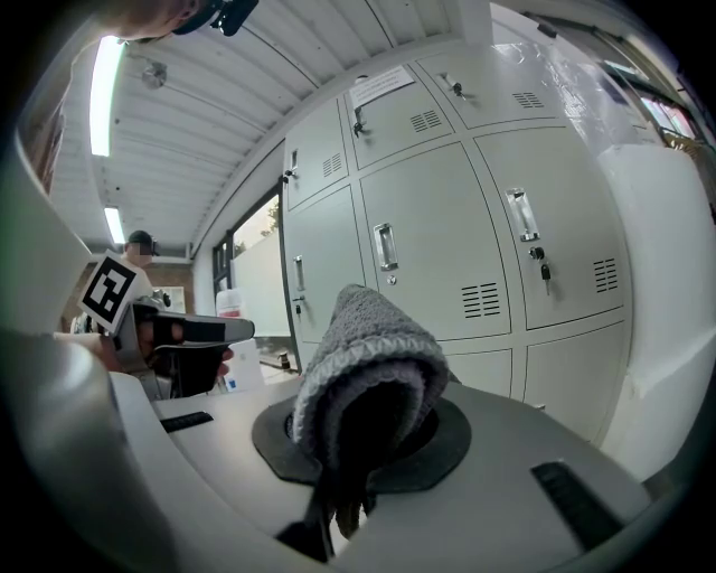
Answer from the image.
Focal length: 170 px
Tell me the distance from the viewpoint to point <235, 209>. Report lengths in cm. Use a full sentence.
From the lens, point <235, 209> is about 215.3 centimeters away.
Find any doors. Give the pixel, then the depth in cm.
<448, 247>, 30.8 centimeters
